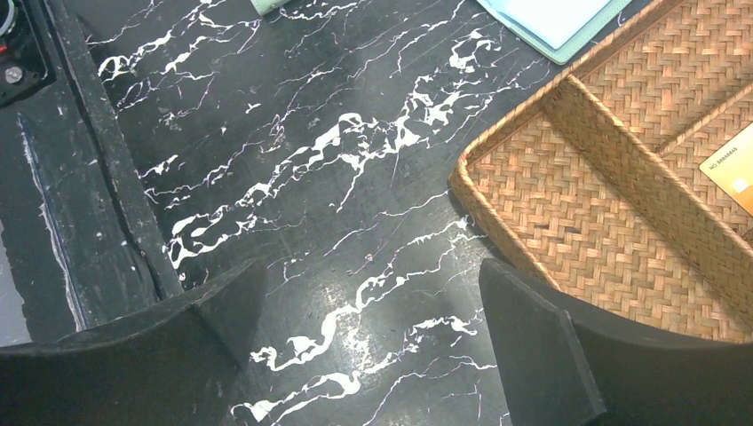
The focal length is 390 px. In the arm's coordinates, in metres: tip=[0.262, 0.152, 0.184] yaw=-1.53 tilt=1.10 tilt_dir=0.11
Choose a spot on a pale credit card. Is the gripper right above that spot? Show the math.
Pale credit card: pixel (728, 166)
Where the gripper would land: (403, 285)
Offset right in the picture ≈ 0.249 m
Offset up in the picture ≈ 0.083 m
Picture right, in the arm's axes = (cos(yaw), sin(yaw)) = (cos(-1.53), sin(-1.53)) = (0.041, -0.999)
Picture up, in the arm's axes = (-sin(yaw), cos(yaw)) = (0.999, 0.041)
Move = offset right × picture right + offset up × picture up = 0.249 × (0.041, -0.999) + 0.083 × (0.999, 0.041) = (0.093, -0.245) m
New position = tip + move = (0.262, 0.152) + (0.093, -0.245) = (0.355, -0.093) m
Length of the move = √(0.093² + (-0.245)²) = 0.262 m
Lined up (within 0.02 m)? 0.262 ≥ 0.02, so no
